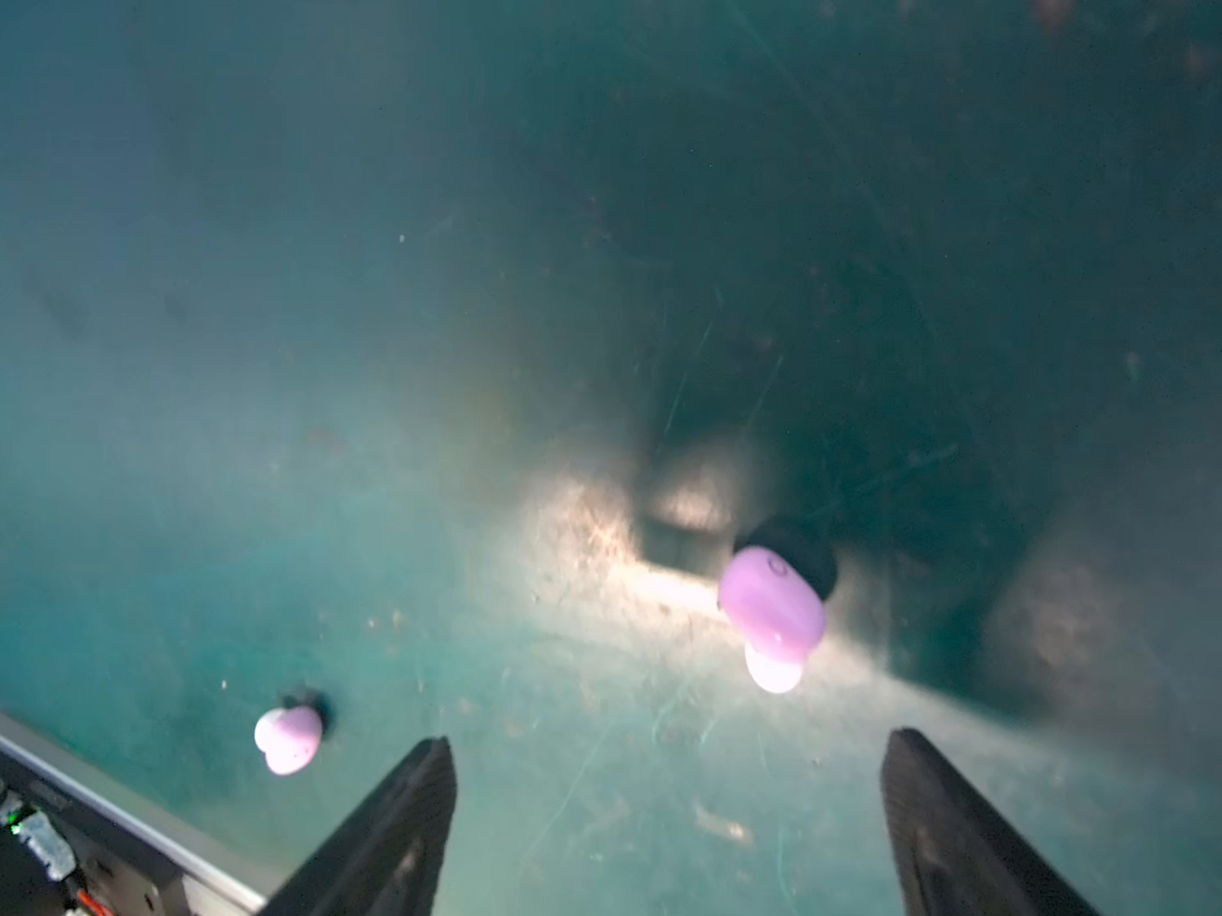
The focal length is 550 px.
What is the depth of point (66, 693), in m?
0.262
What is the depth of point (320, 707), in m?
0.188
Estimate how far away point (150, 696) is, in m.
0.232
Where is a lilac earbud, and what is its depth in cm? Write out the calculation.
Location: (291, 726)
Edge pixels: (276, 708), (306, 764)
Span in the image = √((306 − 276)² + (764 − 708)²) = 64 px
Physical span ≈ 2.0 cm
Distance from the camera = focal length × physical span / span in the image = 550 × 2.0 / 64 = 17.2 cm
